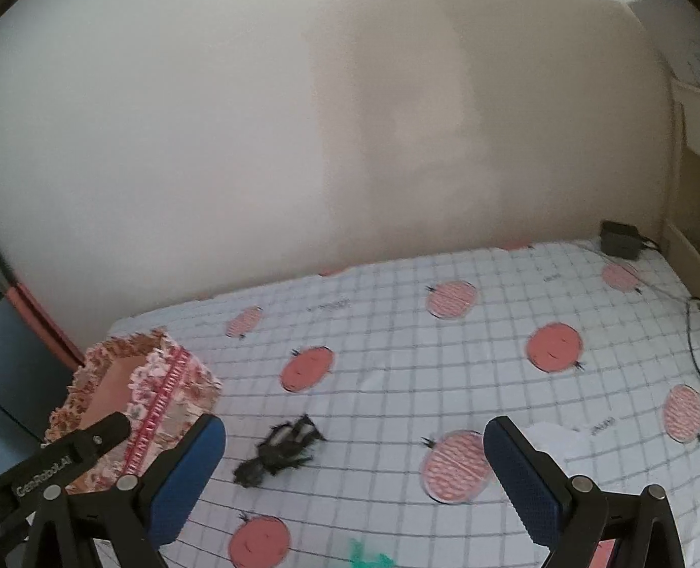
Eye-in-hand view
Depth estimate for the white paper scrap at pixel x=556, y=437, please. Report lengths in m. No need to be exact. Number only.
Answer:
0.20
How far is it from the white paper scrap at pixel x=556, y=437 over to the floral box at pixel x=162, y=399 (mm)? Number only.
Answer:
424
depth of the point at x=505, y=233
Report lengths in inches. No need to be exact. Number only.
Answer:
20
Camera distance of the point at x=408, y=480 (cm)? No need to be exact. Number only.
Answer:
23
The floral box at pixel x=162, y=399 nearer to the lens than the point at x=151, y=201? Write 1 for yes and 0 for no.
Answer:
1
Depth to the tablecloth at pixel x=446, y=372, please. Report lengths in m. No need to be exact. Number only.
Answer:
0.31
